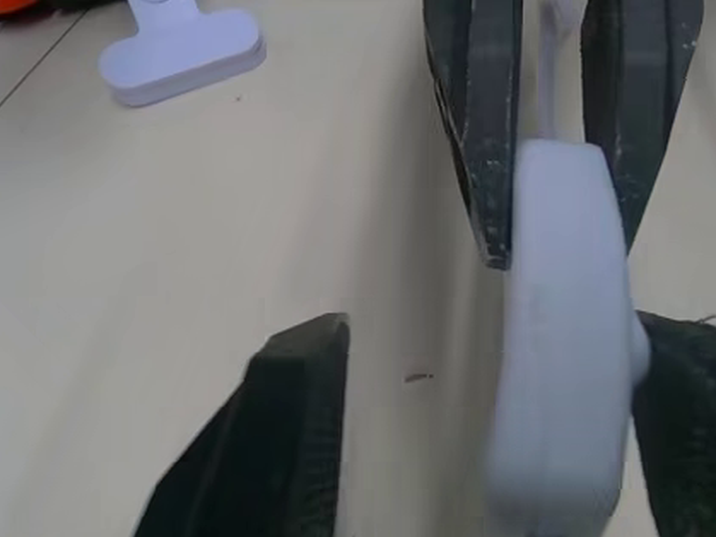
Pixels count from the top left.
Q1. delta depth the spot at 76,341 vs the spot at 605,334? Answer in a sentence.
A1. It's 17.3 cm farther away.

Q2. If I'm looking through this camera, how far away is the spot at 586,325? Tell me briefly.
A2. 7.0 cm or so.

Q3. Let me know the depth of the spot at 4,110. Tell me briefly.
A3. Depth: 36.1 cm.

